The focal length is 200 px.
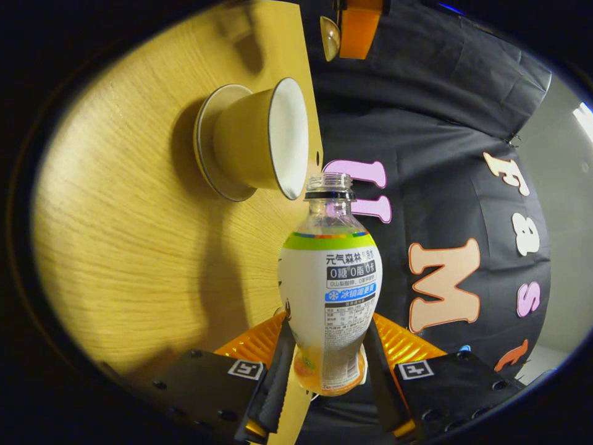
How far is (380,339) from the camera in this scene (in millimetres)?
88

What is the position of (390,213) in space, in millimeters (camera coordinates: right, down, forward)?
(381, -44, 744)

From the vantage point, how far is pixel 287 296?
0.330ft

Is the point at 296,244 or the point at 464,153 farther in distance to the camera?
the point at 464,153

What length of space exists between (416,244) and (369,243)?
690mm

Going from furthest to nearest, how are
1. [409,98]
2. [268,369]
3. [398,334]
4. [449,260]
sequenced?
[409,98], [449,260], [398,334], [268,369]

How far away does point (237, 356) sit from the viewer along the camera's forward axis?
7.9 centimetres

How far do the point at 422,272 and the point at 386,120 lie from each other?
826 millimetres

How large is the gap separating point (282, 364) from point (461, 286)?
81.0 centimetres

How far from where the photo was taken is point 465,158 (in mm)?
727

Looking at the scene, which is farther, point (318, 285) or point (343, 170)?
point (343, 170)

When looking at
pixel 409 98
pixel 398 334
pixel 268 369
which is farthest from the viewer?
pixel 409 98

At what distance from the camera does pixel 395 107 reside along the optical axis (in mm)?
747

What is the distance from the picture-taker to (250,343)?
0.092 meters

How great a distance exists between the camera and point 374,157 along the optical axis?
0.843 m

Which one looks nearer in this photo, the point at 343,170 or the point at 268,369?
the point at 268,369

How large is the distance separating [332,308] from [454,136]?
125.4 cm

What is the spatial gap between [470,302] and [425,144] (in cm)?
89.9

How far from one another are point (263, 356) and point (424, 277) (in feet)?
2.359

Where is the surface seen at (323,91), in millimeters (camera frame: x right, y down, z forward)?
(91, -684, 715)

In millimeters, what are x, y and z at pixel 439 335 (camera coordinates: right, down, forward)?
(529, 509, 495)

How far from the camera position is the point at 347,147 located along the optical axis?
0.872m

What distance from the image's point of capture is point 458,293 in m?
0.518
